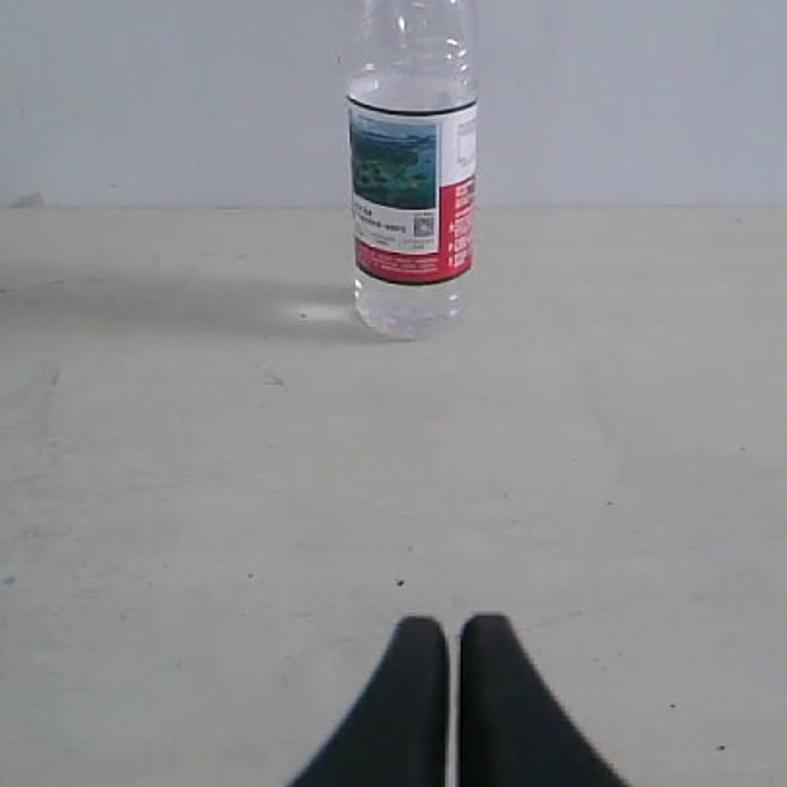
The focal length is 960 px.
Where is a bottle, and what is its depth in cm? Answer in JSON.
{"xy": [412, 57], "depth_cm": 44.6}
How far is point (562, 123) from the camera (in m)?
0.63
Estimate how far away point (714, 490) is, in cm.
41.9
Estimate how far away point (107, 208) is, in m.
0.65
